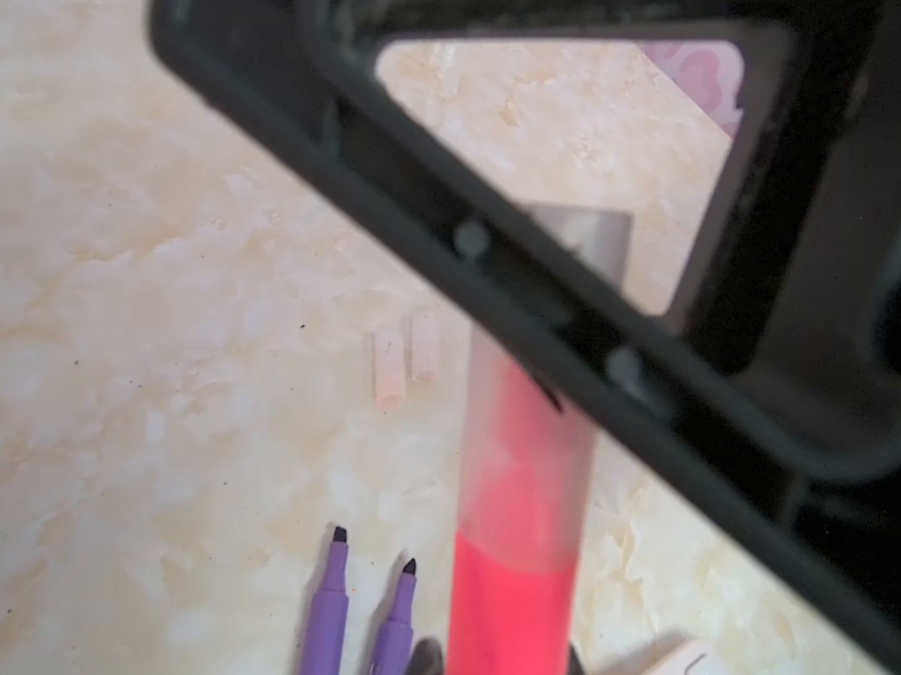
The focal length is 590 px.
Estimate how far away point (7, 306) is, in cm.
25.7
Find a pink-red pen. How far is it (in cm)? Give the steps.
Pixel: (511, 650)
Opposite edges: (452, 595), (571, 605)
Size in the image = √((571 − 452)² + (605 − 595)²) = 119 px
Physical size ≈ 1.4 cm
Depth = focal length × physical size ÷ size in the image = 590 × 1.4 ÷ 119 = 6.9 cm
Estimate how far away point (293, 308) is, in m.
0.310
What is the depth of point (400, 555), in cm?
26.8
